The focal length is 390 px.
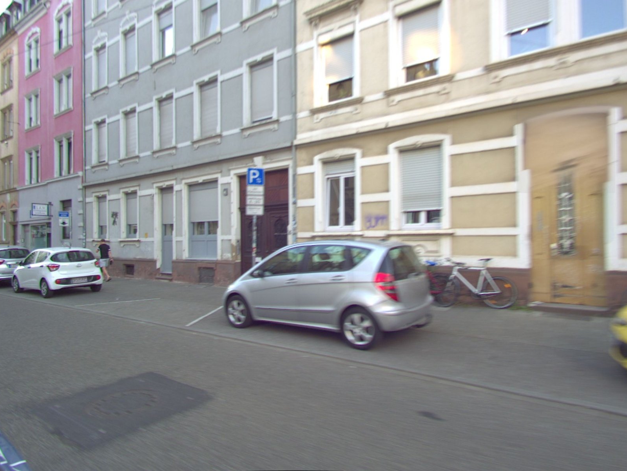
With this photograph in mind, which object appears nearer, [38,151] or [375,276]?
[375,276]

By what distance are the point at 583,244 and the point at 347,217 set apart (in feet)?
23.3

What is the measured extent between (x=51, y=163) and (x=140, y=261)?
10300 millimetres

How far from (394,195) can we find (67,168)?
19.0m

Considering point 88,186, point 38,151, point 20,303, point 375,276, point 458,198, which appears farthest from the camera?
point 38,151

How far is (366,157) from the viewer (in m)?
10.5

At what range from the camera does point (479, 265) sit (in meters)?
9.05

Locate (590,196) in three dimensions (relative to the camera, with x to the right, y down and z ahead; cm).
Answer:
(556, -77, 812)

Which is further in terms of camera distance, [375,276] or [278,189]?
[278,189]

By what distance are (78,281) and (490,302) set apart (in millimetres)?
11657

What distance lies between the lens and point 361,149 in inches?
418

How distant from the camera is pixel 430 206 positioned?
32.2 ft

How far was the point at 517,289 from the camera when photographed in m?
8.42

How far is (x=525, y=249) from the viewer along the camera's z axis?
8.50m

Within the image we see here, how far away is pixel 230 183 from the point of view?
13.4 meters

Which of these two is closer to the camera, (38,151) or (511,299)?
(511,299)

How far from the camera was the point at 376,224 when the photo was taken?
1040 cm

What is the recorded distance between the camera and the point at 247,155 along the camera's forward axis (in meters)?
12.9

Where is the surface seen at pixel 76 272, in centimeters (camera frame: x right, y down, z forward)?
(-742, 113, 1192)

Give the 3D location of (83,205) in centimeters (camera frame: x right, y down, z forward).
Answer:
(-1175, -151, 1944)

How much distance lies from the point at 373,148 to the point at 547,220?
4361 mm

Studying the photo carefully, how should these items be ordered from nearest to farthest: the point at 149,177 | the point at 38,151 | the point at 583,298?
1. the point at 583,298
2. the point at 149,177
3. the point at 38,151

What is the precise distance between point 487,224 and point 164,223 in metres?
12.4
